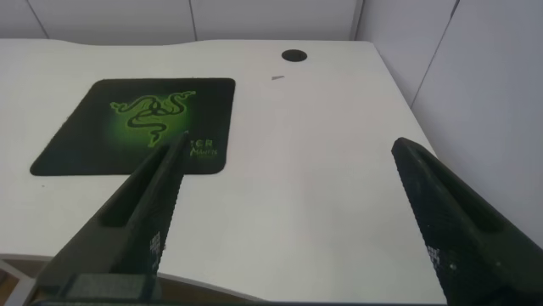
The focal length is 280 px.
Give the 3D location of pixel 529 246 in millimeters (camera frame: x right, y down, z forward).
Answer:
(69, 24, 73)

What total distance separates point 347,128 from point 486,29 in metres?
0.22

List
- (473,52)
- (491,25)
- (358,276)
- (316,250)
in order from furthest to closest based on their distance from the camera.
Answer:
(473,52), (491,25), (316,250), (358,276)

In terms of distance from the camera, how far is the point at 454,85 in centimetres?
41.4

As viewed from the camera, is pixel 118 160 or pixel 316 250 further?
pixel 118 160

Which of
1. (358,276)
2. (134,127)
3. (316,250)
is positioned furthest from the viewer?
(134,127)

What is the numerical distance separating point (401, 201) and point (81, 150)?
1.531 feet

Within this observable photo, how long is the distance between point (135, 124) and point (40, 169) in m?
0.14

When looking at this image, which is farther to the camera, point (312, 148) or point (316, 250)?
point (312, 148)

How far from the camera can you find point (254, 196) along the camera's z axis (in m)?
0.36

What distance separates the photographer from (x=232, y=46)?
65.6cm

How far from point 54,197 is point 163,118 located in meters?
0.19

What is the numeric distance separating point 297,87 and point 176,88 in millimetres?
235

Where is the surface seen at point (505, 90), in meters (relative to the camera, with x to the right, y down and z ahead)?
(0.286, -0.079, 0.330)

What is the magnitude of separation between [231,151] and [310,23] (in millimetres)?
460

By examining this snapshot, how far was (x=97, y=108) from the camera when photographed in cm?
48.6

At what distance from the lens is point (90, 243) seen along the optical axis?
7.1 cm

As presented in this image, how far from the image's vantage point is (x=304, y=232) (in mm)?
327

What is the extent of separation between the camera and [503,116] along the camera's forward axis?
0.33 m

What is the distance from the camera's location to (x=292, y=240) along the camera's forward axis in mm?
320

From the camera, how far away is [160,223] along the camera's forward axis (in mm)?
95

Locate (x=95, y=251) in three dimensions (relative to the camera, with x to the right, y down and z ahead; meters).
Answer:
(-0.044, 0.024, 0.069)
